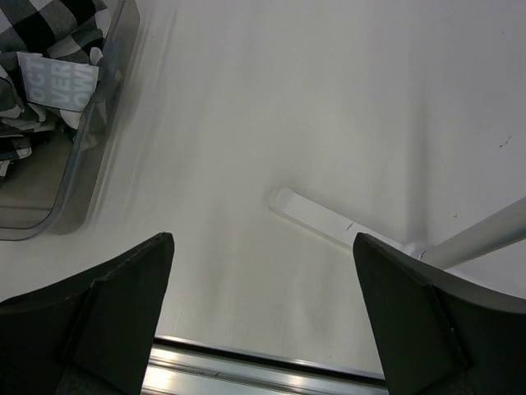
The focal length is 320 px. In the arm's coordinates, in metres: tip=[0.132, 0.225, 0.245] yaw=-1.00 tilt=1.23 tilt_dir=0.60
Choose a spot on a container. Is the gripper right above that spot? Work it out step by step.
Container: at (48, 193)
Where the gripper would land: (284, 291)
Offset right in the picture: about -0.316 m
Offset up in the picture: about 0.132 m
Picture right, in the arm's axes = (cos(yaw), sin(yaw)) = (cos(-1.00), sin(-1.00)) = (0.540, -0.841)
Picture up, in the arm's axes = (-sin(yaw), cos(yaw)) = (0.841, 0.540)
Move = offset right * picture right + offset up * picture up = -0.316 * (0.540, -0.841) + 0.132 * (0.841, 0.540) = (-0.060, 0.337) m
New position = tip + move = (0.132, 0.225) + (-0.060, 0.337) = (0.072, 0.562) m
Length of the move = sqrt((-0.060)^2 + 0.337^2) = 0.342 m
Lined up (within 0.02 m)? 0.342 >= 0.02, so no
